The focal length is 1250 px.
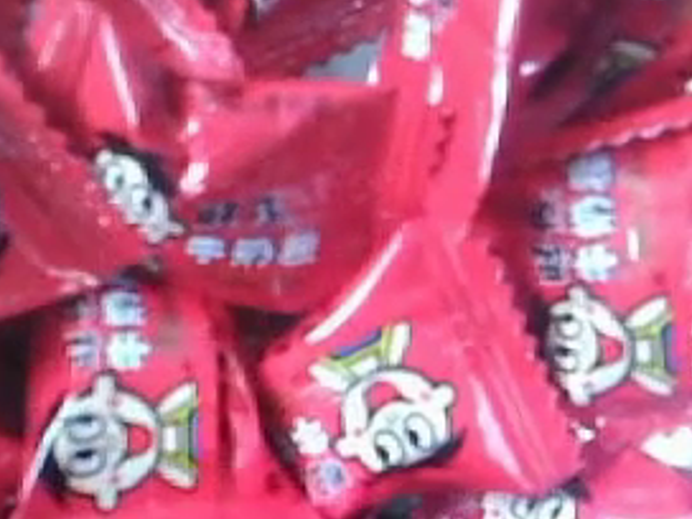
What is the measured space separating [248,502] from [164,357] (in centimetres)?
1.6

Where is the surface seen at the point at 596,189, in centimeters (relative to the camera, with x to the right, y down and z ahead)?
(2.5, -0.7, 12.5)

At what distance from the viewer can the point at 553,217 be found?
0.412 feet

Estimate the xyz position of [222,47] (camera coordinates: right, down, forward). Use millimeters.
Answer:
(-13, -22, 129)

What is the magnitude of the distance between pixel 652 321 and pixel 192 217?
47 millimetres

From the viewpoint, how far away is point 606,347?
125 millimetres

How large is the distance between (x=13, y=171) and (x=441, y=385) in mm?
45

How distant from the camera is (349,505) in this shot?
121 mm

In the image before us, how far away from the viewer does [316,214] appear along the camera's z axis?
5.00 inches

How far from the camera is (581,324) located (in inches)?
4.94

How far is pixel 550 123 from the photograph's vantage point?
0.127m

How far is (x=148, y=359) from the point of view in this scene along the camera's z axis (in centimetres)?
12.2

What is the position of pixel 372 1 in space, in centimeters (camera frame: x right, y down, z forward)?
(0.3, -2.7, 13.3)

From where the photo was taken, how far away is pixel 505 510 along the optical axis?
125 mm

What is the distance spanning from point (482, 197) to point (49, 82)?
45 mm

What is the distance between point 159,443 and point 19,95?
3.5cm

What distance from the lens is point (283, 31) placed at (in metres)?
0.133

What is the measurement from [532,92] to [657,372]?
30 millimetres
